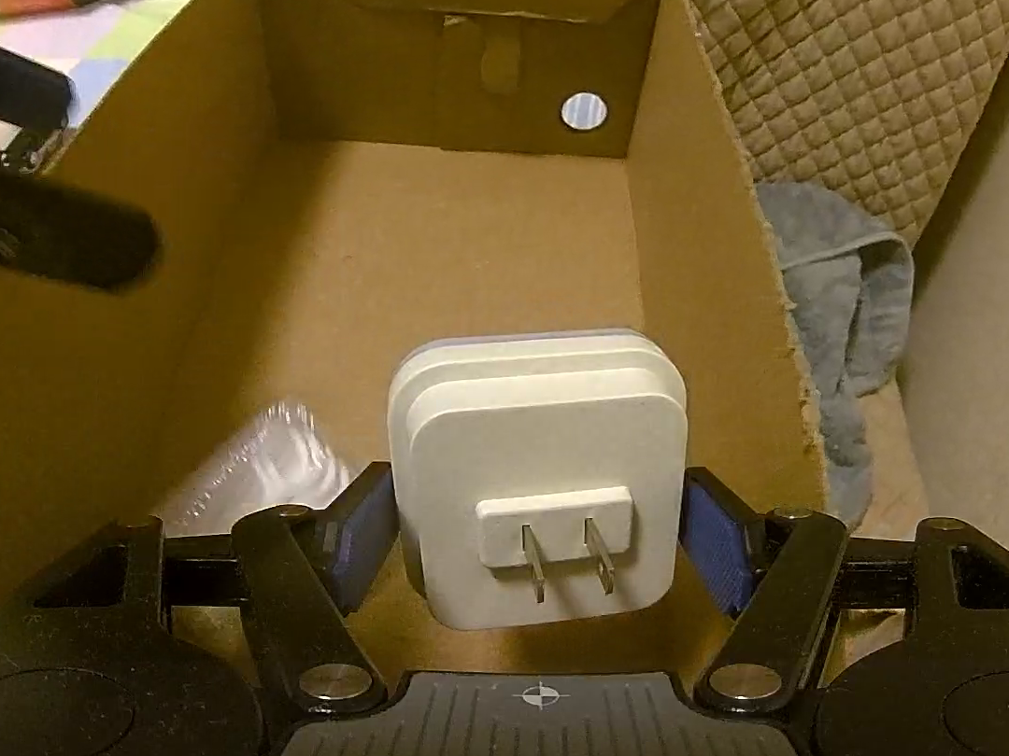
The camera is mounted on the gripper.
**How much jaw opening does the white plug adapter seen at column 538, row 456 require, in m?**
0.051 m or so.

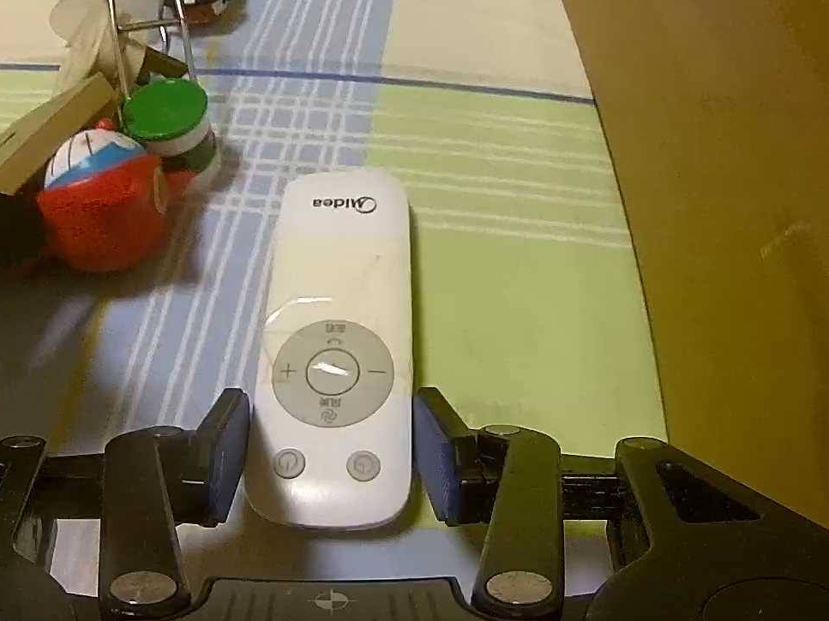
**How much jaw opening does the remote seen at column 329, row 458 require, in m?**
0.036 m or so.

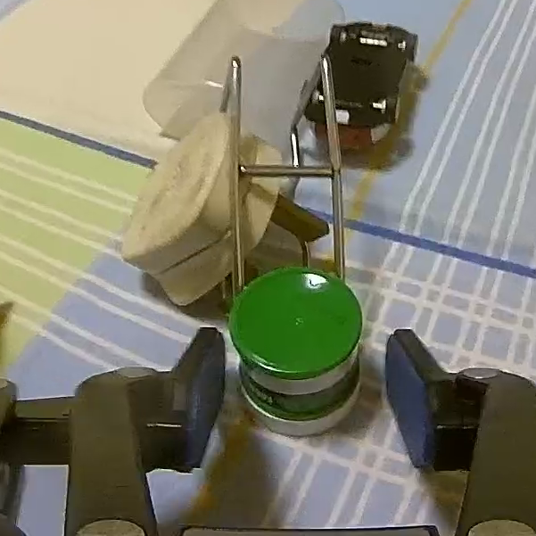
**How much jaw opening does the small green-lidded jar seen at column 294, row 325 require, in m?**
0.026 m or so.

